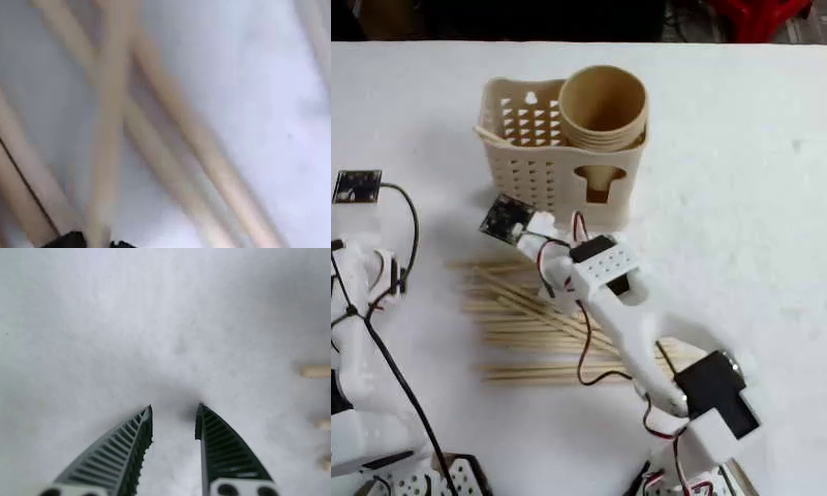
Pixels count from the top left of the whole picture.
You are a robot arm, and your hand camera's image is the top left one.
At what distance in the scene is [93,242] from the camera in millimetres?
133

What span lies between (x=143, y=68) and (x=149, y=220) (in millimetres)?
38

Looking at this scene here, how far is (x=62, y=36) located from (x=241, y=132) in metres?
0.049

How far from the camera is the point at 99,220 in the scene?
0.133 m

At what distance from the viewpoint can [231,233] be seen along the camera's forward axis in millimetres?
143

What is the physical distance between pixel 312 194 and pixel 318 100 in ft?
0.079

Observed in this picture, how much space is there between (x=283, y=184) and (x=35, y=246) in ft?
0.213

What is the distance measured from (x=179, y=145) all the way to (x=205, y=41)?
26 millimetres

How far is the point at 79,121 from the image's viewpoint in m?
0.131

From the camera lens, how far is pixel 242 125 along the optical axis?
0.452 feet

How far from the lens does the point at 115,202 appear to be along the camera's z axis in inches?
5.31

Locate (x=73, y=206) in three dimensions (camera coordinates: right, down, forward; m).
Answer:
(-0.023, 0.021, 0.134)

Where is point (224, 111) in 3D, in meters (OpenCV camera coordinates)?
(0.014, -0.003, 0.136)

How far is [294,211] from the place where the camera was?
0.472 feet

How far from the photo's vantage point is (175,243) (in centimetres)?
14.0

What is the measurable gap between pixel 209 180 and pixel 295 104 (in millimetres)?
28

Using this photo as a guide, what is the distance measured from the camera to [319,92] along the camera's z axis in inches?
5.53

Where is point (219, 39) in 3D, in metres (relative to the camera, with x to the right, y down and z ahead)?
(0.013, -0.020, 0.133)
